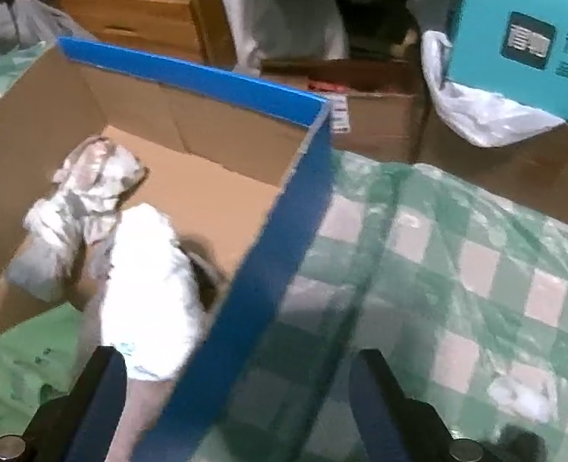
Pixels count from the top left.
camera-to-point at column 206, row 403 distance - 9 inches.
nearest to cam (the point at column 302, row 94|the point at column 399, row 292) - The point at column 302, row 94.
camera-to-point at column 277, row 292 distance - 11 inches.
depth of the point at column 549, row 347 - 11 inches.
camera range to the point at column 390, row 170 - 13 inches.
